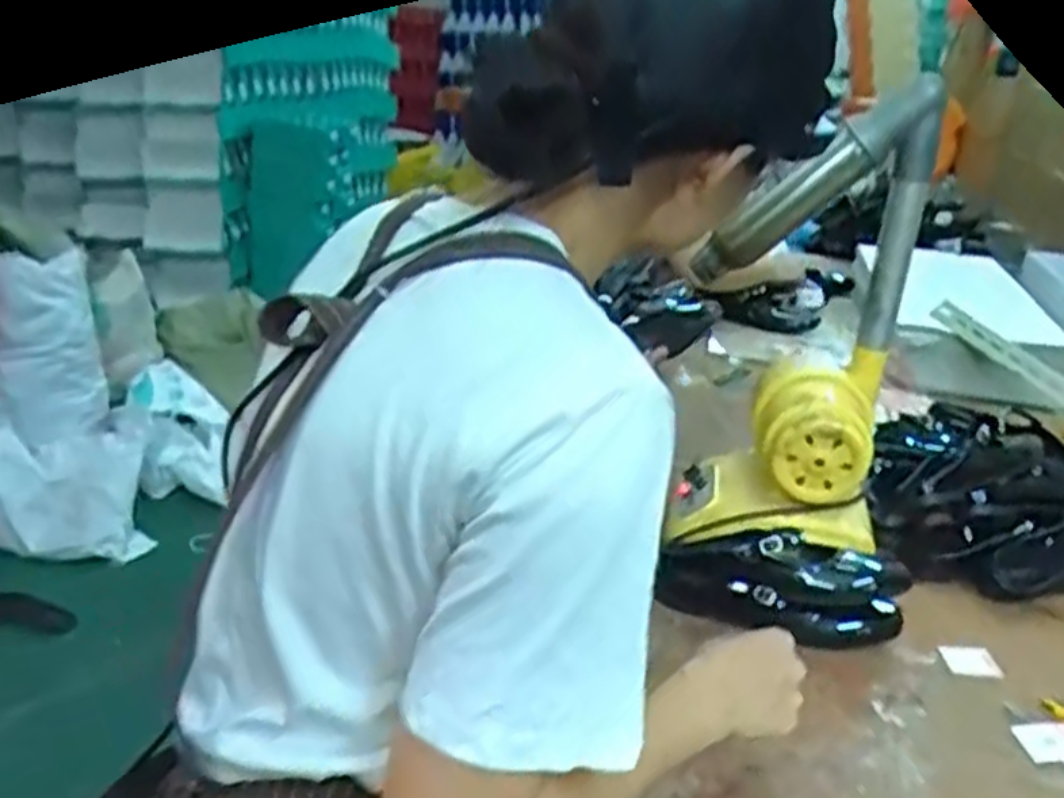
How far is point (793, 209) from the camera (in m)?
0.88
